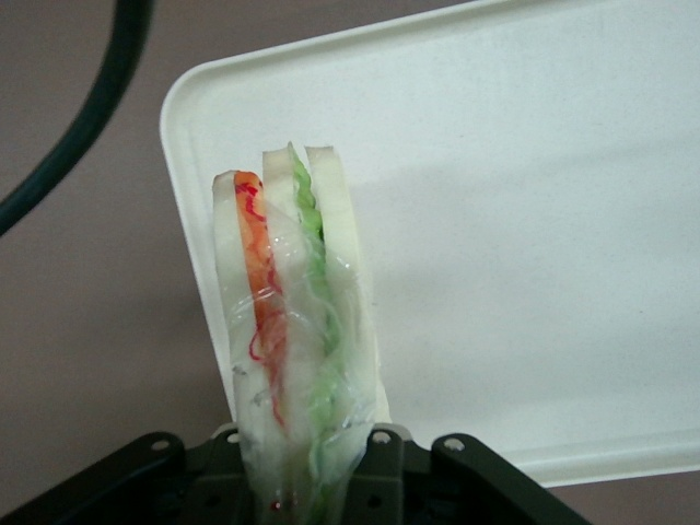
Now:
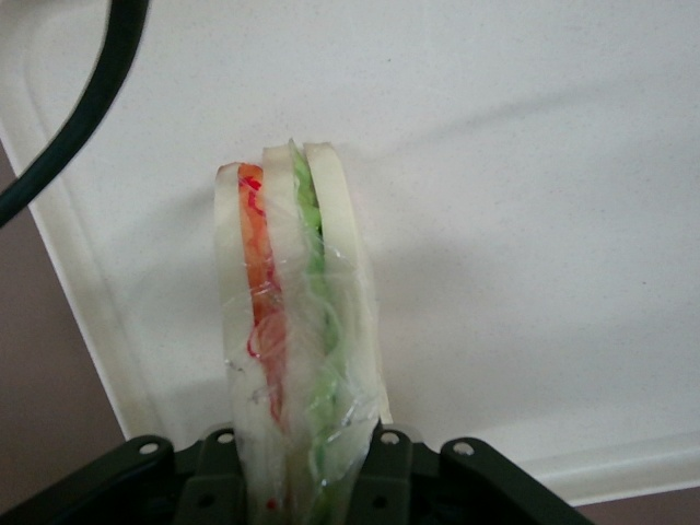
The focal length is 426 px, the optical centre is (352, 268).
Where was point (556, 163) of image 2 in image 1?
[578, 218]
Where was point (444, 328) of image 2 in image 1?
[486, 337]
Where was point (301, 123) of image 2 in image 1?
[391, 175]
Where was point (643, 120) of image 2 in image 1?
[644, 191]
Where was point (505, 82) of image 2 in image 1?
[545, 157]
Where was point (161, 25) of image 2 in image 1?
[295, 99]
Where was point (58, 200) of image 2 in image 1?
[200, 220]
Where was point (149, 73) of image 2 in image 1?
[281, 132]
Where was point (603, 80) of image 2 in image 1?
[616, 160]
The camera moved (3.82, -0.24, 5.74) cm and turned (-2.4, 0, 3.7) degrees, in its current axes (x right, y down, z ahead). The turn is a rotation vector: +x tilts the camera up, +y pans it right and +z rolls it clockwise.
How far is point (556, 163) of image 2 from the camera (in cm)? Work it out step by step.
In image 1: (578, 218)
Lens distortion: small
With the camera's turn undone = (578, 218) rotated by (2.4, 0, -3.7) degrees = (575, 185)
Disparity in y = 185 - 163 = 22 px
Pixels from centre = 185 - 268 = -83 px
Depth = (focal length * move down - pixels from centre * move ahead) / disparity = (426 * (-0.24) - (-83) * 5.74) / 22 = (-102.24 - (-476.42)) / 22 = 374.18 / 22 = 17.0 cm
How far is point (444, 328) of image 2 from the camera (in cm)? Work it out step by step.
In image 1: (486, 337)
Lens distortion: small
With the camera's turn undone = (486, 337) rotated by (2.4, 0, -3.7) degrees = (489, 310)
Disparity in x = 489 - 444 = 45 px
Pixels from centre = 489 - 352 = 137 px
Depth = (focal length * move right - pixels from centre * move ahead) / disparity = (426 * 3.82 - 137 * 5.74) / 45 = (1627.32 - 786.38) / 45 = 840.94 / 45 = 18.7 cm
